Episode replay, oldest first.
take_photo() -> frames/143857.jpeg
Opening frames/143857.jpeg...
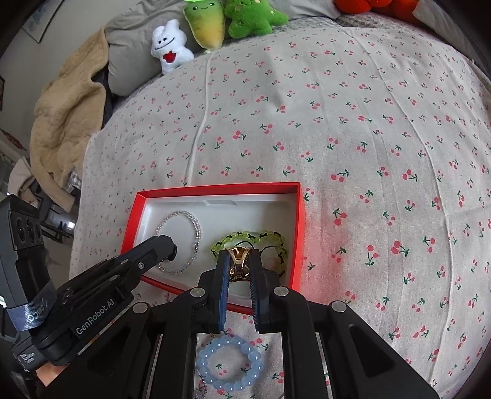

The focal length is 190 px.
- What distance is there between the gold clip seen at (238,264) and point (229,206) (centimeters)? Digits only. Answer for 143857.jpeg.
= 5.9
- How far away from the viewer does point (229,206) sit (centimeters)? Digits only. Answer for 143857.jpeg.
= 16.5
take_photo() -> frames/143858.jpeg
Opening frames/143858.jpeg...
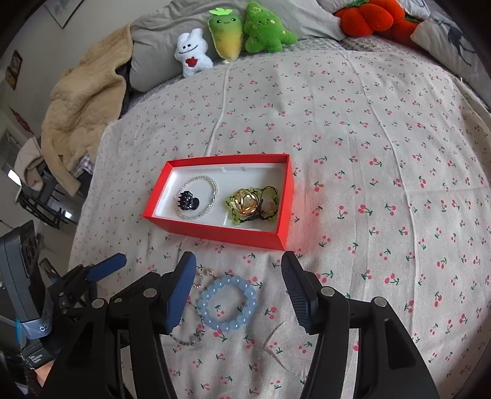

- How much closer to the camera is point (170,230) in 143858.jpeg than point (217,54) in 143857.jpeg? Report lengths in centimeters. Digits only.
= 4.3
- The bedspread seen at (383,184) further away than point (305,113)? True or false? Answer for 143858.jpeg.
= False.
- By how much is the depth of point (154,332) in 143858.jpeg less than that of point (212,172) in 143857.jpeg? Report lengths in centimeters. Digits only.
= 18.1
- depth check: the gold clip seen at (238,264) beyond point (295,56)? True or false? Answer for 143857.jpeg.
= False.
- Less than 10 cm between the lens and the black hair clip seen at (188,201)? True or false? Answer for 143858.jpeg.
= False.
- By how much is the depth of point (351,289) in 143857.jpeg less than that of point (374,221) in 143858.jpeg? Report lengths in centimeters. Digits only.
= 4.8
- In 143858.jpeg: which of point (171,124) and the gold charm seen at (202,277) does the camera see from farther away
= point (171,124)
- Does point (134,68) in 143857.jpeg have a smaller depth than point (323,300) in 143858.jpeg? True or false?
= False.
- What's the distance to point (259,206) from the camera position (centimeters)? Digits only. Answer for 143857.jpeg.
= 15.1
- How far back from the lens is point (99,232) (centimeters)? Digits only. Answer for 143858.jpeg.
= 35.7
